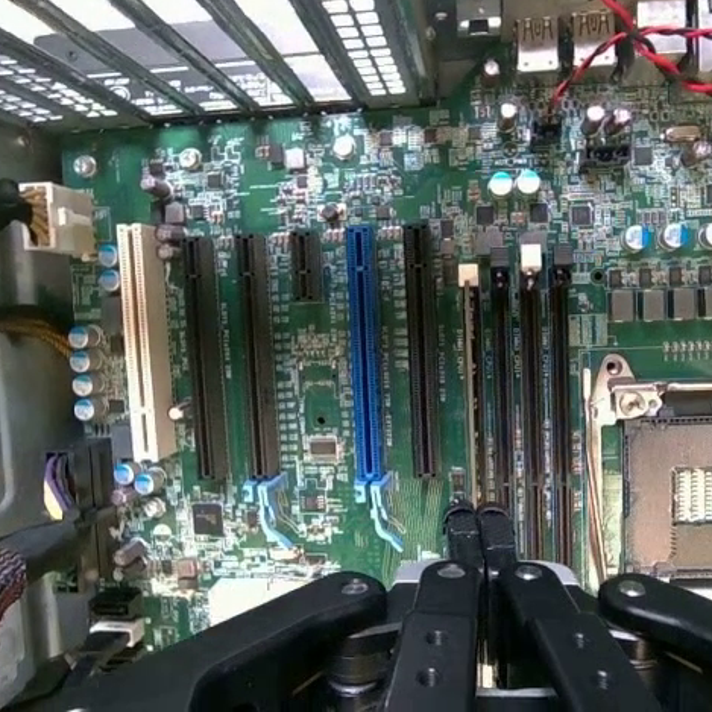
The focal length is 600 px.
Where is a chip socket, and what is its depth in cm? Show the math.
Position in the image: (694, 469)
Opposite edges: (698, 419), (698, 577)
Apparent size = 577 - 419 = 158 px
True size ≈ 5.7 cm
Distance from the camera = focal length · true size / apparent size = 600 · 5.7 / 158 = 21.6 cm
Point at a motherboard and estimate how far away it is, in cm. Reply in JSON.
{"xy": [363, 321], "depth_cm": 21.4}
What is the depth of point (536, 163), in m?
0.211
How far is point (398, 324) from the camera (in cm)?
21.9
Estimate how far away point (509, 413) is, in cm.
21.5
